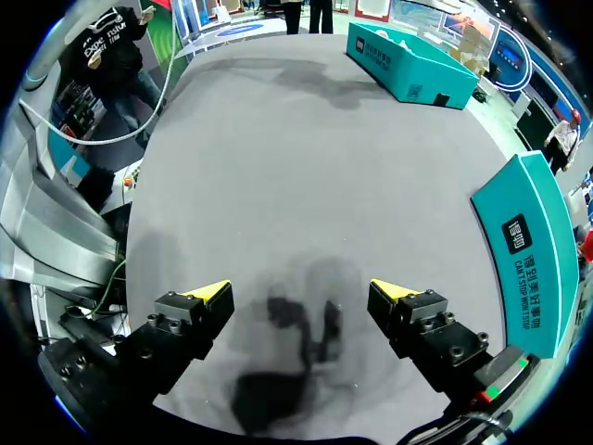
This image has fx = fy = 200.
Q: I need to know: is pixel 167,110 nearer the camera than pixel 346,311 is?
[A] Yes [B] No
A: [B]
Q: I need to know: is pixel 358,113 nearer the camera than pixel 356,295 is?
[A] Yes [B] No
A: [B]
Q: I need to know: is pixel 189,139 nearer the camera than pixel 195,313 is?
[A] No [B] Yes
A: [A]
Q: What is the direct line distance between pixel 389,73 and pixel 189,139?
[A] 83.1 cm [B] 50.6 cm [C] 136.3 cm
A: [B]
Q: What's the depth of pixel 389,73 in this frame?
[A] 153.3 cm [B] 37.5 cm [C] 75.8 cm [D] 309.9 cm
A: [B]
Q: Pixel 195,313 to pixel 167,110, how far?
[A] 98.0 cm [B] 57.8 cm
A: [B]
